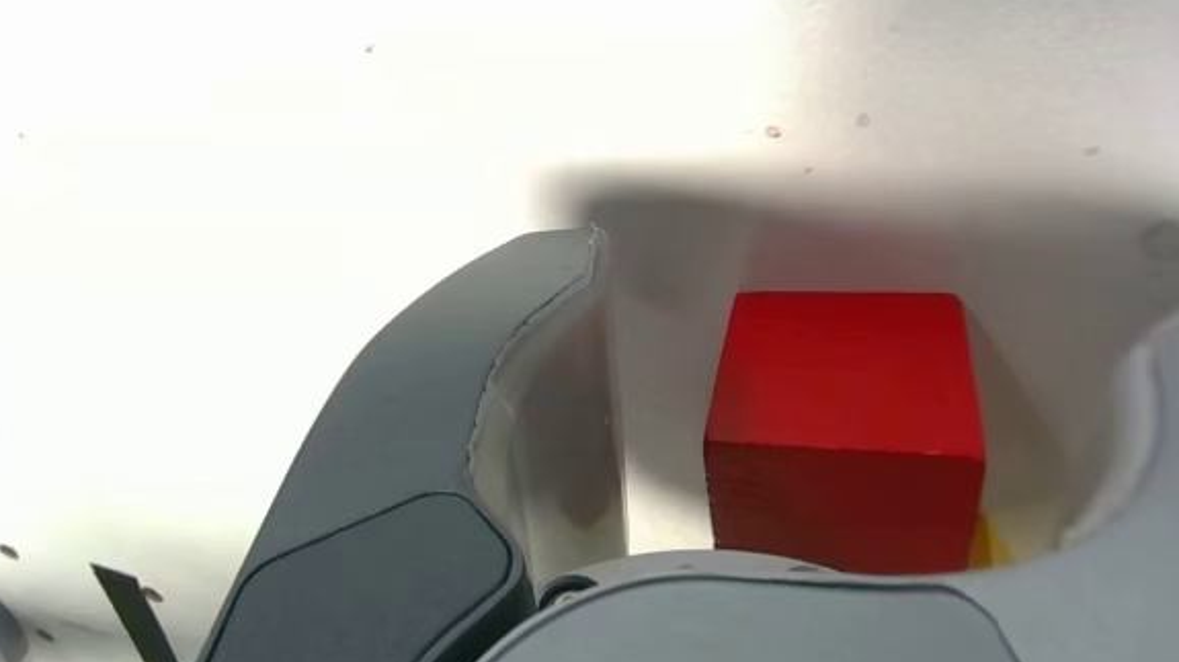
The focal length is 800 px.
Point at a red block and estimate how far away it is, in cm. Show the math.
Position in the image: (843, 431)
Endpoints: (706, 433), (981, 433)
Size in pixels = 981 − 706 = 275 px
Actual size ≈ 3.8 cm
Distance = focal length × actual size ÷ size in pixels = 800 × 3.8 ÷ 275 = 11.1 cm
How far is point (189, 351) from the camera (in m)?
0.21
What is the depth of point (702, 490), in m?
0.19
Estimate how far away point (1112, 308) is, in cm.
13.4
